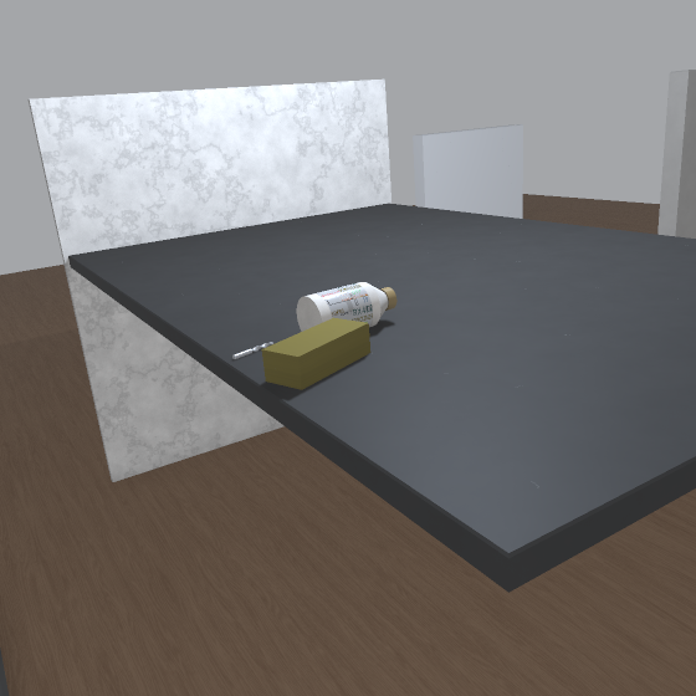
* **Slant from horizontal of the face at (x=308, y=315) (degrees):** 90
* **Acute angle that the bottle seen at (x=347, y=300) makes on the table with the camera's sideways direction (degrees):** 36
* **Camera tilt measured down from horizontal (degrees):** 19
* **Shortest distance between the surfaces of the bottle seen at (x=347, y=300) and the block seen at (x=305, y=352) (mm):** 6
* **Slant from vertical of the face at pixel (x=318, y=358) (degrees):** 0
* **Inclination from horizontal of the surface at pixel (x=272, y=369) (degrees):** 90
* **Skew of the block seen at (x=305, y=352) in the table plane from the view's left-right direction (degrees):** 53
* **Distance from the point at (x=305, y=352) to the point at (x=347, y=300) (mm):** 155
